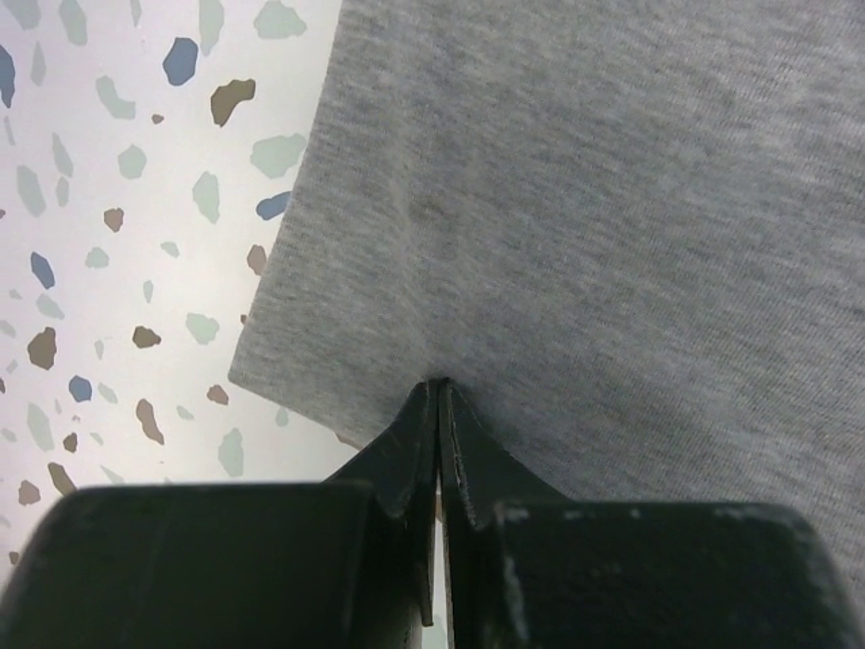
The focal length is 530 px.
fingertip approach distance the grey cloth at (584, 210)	1.9 centimeters.
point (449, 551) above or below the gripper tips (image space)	Below.
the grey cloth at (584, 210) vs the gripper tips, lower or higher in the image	Higher.
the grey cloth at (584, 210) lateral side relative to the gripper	Right.
